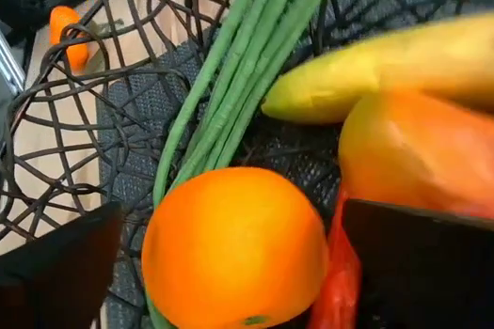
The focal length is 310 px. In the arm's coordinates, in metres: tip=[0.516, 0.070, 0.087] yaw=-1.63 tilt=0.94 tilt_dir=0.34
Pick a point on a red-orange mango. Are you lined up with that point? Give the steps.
Red-orange mango: pixel (425, 151)
Where the gripper would land, going straight down: (241, 215)
Error right in the image ~ 0.065 m
Error up in the image ~ 0.019 m
Image right, in the arm's axes = (cos(yaw), sin(yaw)) = (cos(-1.63), sin(-1.63)) = (-0.059, -0.998)
Image up, in the arm's axes = (-sin(yaw), cos(yaw)) = (0.998, -0.059)
Move = error right * image right + error up * image up = 0.065 * (-0.059, -0.998) + 0.019 * (0.998, -0.059) = (0.015, -0.066) m
Target = tip + move = (0.516, 0.070) + (0.015, -0.066) = (0.531, 0.004) m
Length of the move = sqrt(0.015**2 + (-0.066)**2) = 0.068 m
Lined up (within 0.02 m)? 0.068 >= 0.02, so no
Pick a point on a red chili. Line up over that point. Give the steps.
Red chili: pixel (341, 272)
Where the gripper would land, going straight down: (241, 215)
Error right in the image ~ 0.027 m
Error up in the image ~ -0.016 m
Image right, in the arm's axes = (cos(yaw), sin(yaw)) = (cos(-1.63), sin(-1.63)) = (-0.059, -0.998)
Image up, in the arm's axes = (-sin(yaw), cos(yaw)) = (0.998, -0.059)
Move = error right * image right + error up * image up = 0.027 * (-0.059, -0.998) + (-0.016) * (0.998, -0.059) = (-0.018, -0.026) m
Target = tip + move = (0.516, 0.070) + (-0.018, -0.026) = (0.498, 0.044) m
Length of the move = sqrt((-0.018)**2 + (-0.026)**2) = 0.032 m
Lined up before moving (within 0.02 m)? 0.032 >= 0.02, so no
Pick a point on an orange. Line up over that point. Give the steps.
Orange: pixel (233, 249)
Where the gripper would land, going straight down: (241, 215)
Error right in the image ~ -0.003 m
Error up in the image ~ -0.012 m
Image right, in the arm's axes = (cos(yaw), sin(yaw)) = (cos(-1.63), sin(-1.63)) = (-0.059, -0.998)
Image up, in the arm's axes = (-sin(yaw), cos(yaw)) = (0.998, -0.059)
Move = error right * image right + error up * image up = -0.003 * (-0.059, -0.998) + (-0.012) * (0.998, -0.059) = (-0.012, 0.004) m
Target = tip + move = (0.516, 0.070) + (-0.012, 0.004) = (0.504, 0.074) m
Length of the move = sqrt((-0.012)**2 + 0.004**2) = 0.013 m
Lined up before moving (within 0.02 m)? 0.013 < 0.02, so yes
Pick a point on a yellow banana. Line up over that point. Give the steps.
Yellow banana: pixel (388, 67)
Where the gripper would land, going straight down: (241, 215)
Error right in the image ~ 0.064 m
Error up in the image ~ 0.063 m
Image right, in the arm's axes = (cos(yaw), sin(yaw)) = (cos(-1.63), sin(-1.63)) = (-0.059, -0.998)
Image up, in the arm's axes = (-sin(yaw), cos(yaw)) = (0.998, -0.059)
Move = error right * image right + error up * image up = 0.064 * (-0.059, -0.998) + 0.063 * (0.998, -0.059) = (0.059, -0.068) m
Target = tip + move = (0.516, 0.070) + (0.059, -0.068) = (0.575, 0.002) m
Length of the move = sqrt(0.059**2 + (-0.068)**2) = 0.090 m
Lined up before moving (within 0.02 m)? 0.090 >= 0.02, so no
